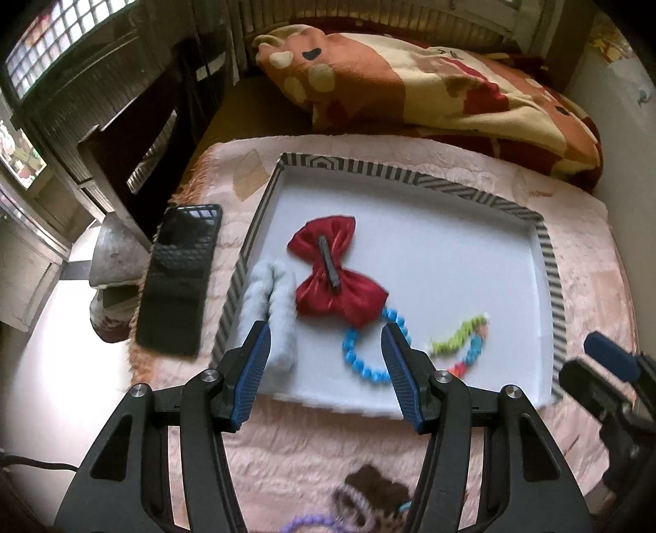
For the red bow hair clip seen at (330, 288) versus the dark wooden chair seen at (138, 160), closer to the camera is the red bow hair clip.
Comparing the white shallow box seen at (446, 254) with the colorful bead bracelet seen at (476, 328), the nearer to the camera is the colorful bead bracelet.
